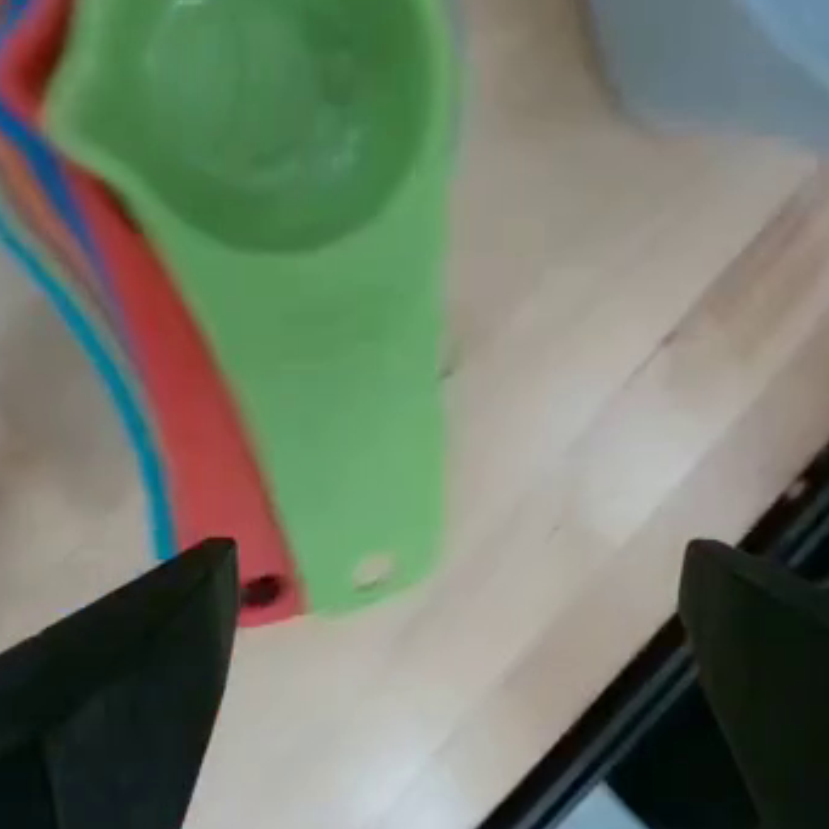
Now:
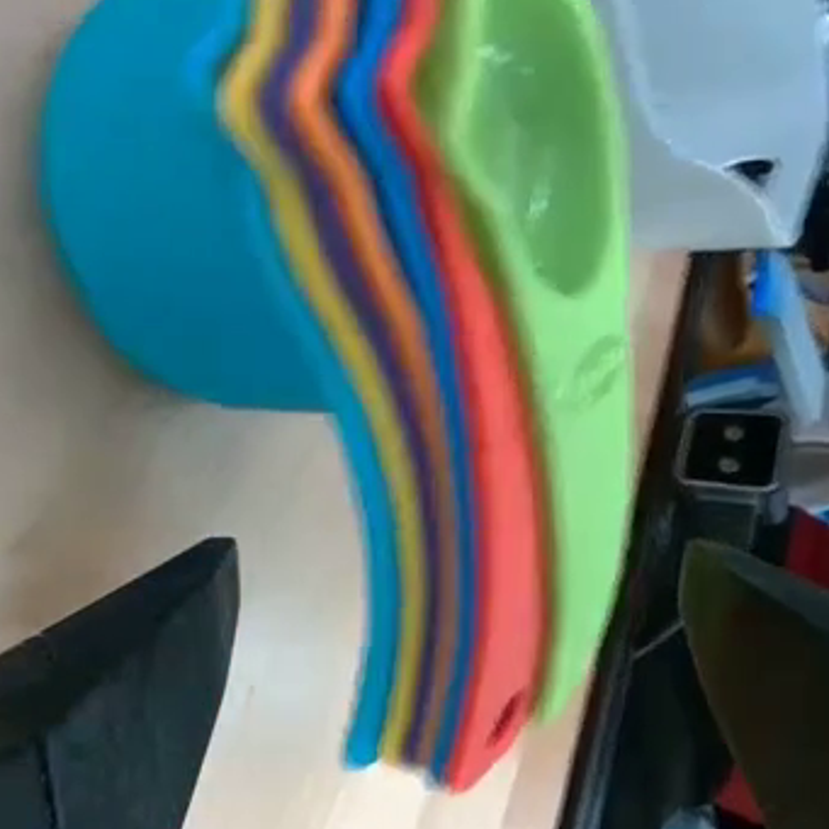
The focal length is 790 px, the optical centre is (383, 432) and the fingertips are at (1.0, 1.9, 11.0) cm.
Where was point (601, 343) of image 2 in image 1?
[348, 296]
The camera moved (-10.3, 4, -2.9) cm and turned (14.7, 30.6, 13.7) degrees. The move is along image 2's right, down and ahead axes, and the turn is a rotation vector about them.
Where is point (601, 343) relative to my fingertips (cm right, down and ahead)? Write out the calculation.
In image 1: (348, 296)
Lens distortion: small
With the camera's turn undone = (348, 296) rotated by (-14.7, -30.6, -13.7) degrees = (-141, 570)
Parallax in x = -141 - 601 = -742 px
Pixels from centre = -141 - 383 = -524 px
Depth = (focal length · move right - pixels from centre · move ahead) / parallax = (790 · (-10.3) - (-524) · (-2.9)) / (-742) = (-8137 - 1519.6) / (-742) = -9656.6 / (-742) = 13.0 cm
Right of the camera = (x - centre x) · depth / focal length = (601 - 383) · 13.0 / 790 = 3.6 cm
Down from the camera = (y - centre y) · depth / focal length = (343 - 432) · 13.0 / 790 = -1.5 cm
From the fingertips = (right, down, depth) - fingertips = (3.6, -1.5, 13.0) - (1.0, 1.9, 11.0) = (2.6, -3.4, 2.0) cm
Between the fingers? no
